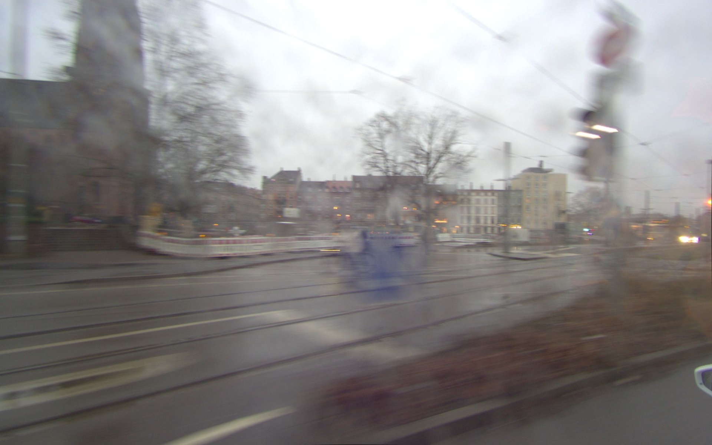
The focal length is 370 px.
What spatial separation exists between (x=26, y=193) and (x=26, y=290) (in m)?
13.8

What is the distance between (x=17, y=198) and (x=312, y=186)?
15.4 m

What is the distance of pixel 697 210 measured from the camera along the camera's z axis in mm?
16623

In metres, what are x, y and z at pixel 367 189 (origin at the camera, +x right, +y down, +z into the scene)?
(0.07, -0.28, 3.00)

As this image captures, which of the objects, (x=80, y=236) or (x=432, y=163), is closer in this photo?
(x=80, y=236)

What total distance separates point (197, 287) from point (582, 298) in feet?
59.4

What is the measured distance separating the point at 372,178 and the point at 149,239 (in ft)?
75.2

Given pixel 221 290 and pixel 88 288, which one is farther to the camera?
pixel 221 290

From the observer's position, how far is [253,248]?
21796 millimetres

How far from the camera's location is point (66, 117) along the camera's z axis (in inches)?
1030

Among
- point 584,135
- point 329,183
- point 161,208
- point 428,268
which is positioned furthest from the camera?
point 329,183

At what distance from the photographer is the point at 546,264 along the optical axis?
169 inches

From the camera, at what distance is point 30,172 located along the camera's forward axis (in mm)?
16826

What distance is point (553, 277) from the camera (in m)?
4.23

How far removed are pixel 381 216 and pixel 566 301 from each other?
15.5ft

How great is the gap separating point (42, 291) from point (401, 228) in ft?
28.7

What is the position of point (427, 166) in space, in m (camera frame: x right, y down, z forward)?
(11.10, -9.11, 59.29)

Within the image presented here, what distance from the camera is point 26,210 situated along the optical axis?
18155mm

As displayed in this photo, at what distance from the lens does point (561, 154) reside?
19.3ft

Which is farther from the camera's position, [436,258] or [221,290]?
[221,290]

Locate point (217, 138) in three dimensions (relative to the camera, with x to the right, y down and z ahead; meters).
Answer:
(-11.07, -6.55, 28.55)

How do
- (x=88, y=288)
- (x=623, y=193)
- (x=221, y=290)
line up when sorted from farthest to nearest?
(x=221, y=290) → (x=88, y=288) → (x=623, y=193)

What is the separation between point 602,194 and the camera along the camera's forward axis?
215 inches
